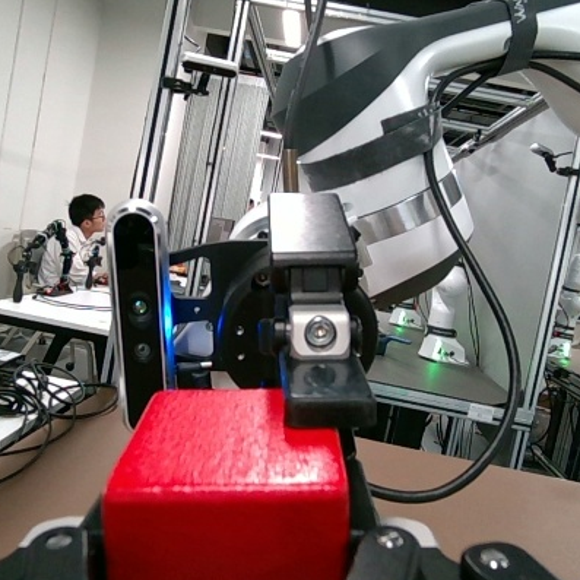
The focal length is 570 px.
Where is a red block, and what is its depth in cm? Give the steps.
Position in the image: (227, 509)
Endpoints: (104, 504), (348, 504)
Size in pixels = 348 - 104 = 244 px
Actual size: about 4.9 cm
Distance = focal length * actual size / size in pixels = 570 * 4.9 / 244 = 11.4 cm
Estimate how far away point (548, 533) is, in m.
0.961
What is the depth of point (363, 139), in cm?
33.3
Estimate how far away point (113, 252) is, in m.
0.198
